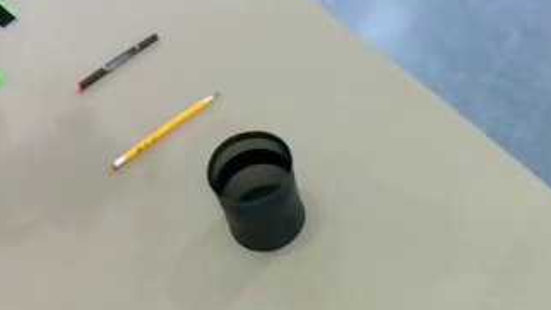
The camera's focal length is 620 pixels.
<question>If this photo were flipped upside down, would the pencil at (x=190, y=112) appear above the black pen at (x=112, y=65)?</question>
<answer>yes</answer>
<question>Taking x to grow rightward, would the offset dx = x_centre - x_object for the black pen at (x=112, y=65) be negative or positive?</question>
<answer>positive</answer>
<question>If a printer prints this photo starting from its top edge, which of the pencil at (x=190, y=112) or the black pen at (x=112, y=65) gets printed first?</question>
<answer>the black pen</answer>
